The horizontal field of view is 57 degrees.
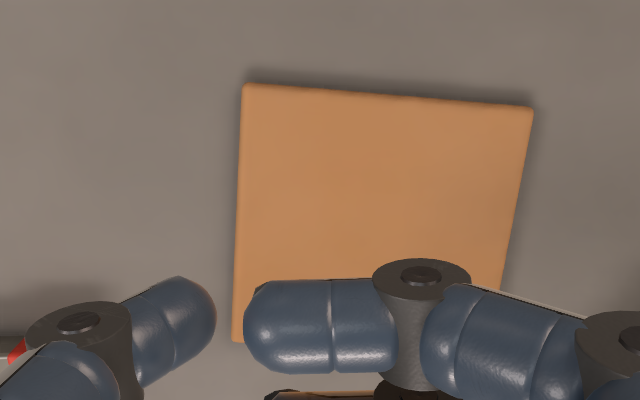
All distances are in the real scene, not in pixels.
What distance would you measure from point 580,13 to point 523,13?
0.017 meters

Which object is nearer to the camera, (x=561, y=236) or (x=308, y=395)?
(x=308, y=395)

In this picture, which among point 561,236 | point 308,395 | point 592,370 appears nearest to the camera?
point 592,370

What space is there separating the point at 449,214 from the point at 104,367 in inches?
4.73

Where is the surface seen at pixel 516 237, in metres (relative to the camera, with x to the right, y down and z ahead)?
(0.066, 0.013, 0.196)

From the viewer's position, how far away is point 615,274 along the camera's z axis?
0.200m

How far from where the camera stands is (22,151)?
0.622 feet

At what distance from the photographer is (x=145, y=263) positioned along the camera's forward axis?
201 mm

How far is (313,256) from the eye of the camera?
0.636 feet

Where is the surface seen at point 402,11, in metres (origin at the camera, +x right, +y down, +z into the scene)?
(0.025, -0.056, 0.175)

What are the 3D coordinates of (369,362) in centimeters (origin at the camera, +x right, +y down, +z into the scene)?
(0.8, 2.5, 9.2)

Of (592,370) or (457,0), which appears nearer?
(592,370)

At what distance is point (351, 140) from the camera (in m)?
0.182

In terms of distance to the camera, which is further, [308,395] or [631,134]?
[631,134]

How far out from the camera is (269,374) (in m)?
0.213

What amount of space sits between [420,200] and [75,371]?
0.120 m

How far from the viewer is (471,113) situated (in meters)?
0.179

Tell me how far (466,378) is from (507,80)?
122 millimetres

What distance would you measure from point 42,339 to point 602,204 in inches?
6.63

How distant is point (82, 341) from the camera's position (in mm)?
102

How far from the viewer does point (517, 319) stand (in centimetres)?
8.1

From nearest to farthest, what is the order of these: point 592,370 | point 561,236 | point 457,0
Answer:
1. point 592,370
2. point 457,0
3. point 561,236

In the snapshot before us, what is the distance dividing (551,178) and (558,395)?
0.421 feet
